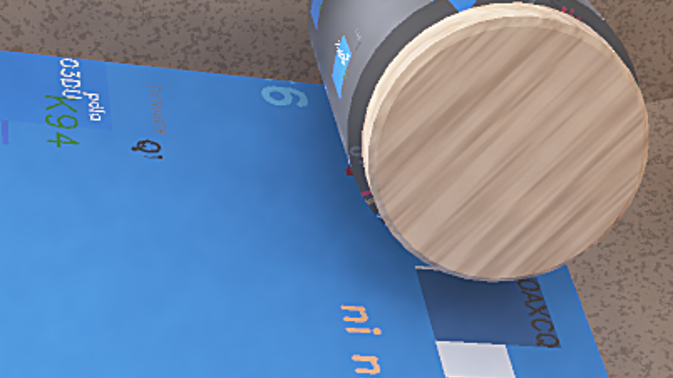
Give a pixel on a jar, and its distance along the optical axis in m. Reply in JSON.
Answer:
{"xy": [474, 87], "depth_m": 0.407}

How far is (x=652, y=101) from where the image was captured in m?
0.62

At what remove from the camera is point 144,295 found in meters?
0.43

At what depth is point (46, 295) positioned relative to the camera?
420 millimetres

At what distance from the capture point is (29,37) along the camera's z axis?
555 millimetres

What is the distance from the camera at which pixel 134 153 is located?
1.549ft

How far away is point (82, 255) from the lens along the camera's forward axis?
434 millimetres

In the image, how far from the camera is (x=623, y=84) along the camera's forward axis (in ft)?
1.35

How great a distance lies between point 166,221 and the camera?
0.45m
